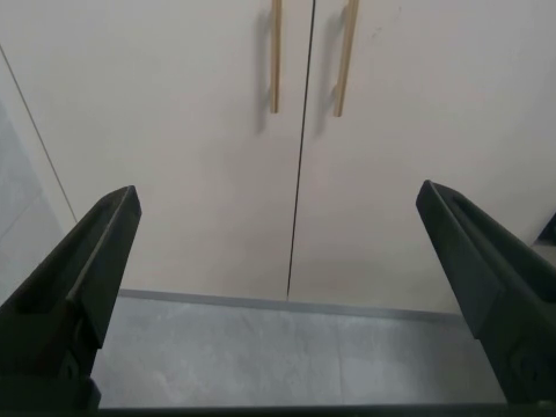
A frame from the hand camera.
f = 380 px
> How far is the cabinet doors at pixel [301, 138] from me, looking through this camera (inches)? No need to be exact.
Approximately 21 in.
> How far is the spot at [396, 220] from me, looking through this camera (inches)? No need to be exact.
Approximately 24 in.
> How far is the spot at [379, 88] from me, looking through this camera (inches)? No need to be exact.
Approximately 18 in.
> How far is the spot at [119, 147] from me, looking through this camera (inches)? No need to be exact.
Approximately 21 in.
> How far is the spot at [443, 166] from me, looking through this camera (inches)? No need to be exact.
Approximately 21 in.
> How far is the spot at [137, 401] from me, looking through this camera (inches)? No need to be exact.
Approximately 28 in.
